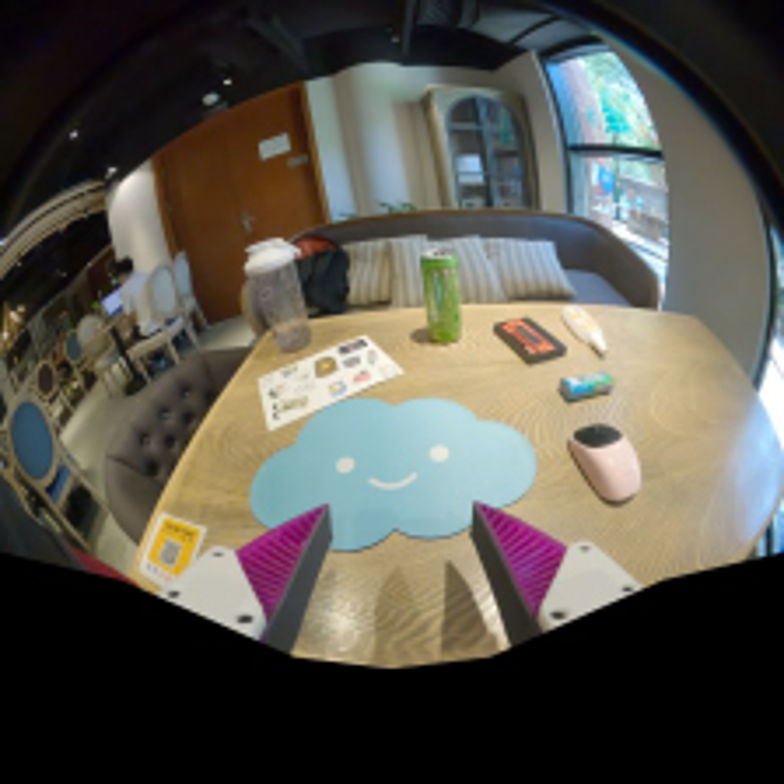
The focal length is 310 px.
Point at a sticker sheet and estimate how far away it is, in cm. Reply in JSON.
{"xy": [302, 386], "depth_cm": 47.3}
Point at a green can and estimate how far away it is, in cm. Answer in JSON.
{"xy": [439, 271], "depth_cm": 43.1}
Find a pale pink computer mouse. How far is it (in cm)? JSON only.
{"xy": [607, 456], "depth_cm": 25.5}
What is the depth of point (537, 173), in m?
1.85
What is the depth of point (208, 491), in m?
0.33
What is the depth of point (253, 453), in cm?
37.1
